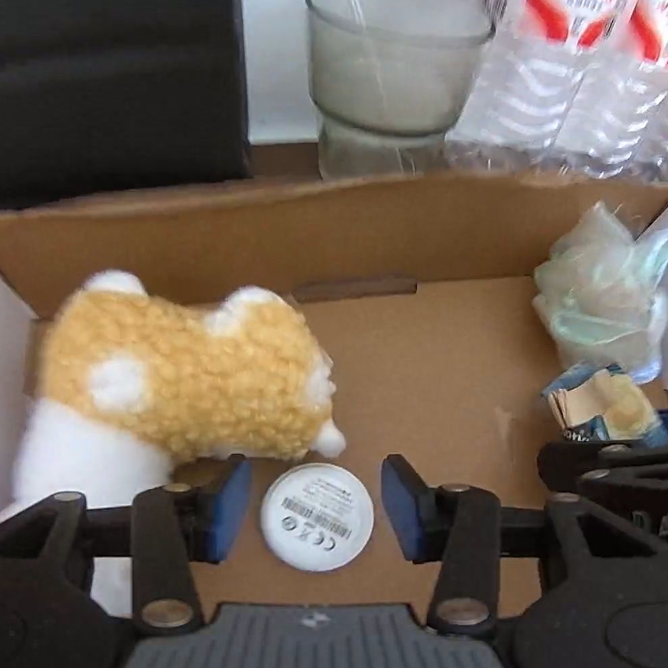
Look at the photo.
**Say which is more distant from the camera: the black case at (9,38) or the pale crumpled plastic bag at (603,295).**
The pale crumpled plastic bag.

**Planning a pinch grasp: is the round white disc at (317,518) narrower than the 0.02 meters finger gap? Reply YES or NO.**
NO.

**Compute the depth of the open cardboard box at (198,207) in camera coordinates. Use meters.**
0.170 meters.

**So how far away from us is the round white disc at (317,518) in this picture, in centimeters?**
17.2 centimeters.

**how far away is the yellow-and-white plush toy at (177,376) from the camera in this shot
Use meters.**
0.153 meters.

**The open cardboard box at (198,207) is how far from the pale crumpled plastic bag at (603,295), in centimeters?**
16.0 centimeters.

